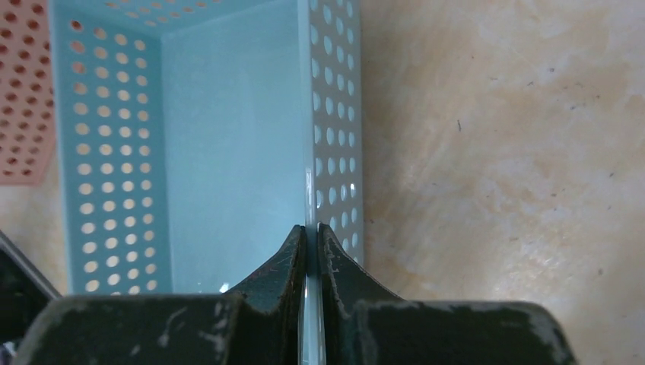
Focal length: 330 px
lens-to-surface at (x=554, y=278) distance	0.190m
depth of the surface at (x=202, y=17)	0.241m
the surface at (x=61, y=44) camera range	0.204m
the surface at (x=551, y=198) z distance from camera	0.188m
